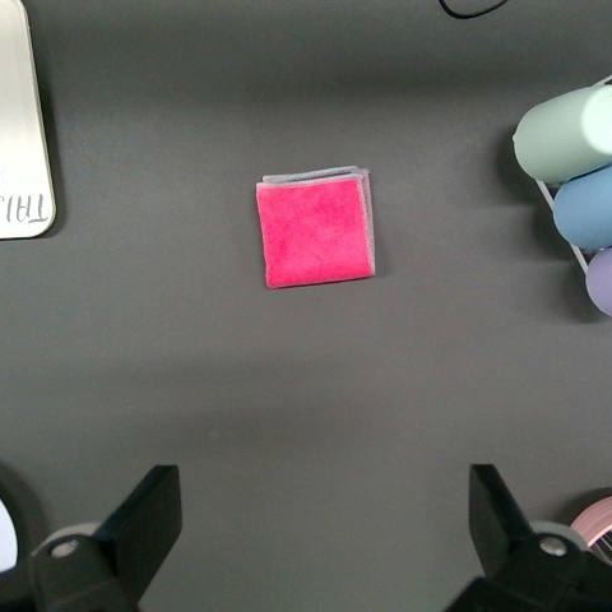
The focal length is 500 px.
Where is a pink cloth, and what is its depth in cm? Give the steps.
Pixel: (315, 232)
Edge pixels: (310, 172), (323, 283)
Size in the image = sqrt((323 - 310)^2 + (283 - 172)^2) = 112 px
Actual size ≈ 12.3 cm
Distance from the camera = focal length * actual size / size in the image = 500 * 12.3 / 112 = 54.9 cm
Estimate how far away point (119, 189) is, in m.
0.558
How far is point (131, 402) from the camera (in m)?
0.596
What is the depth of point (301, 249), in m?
0.542
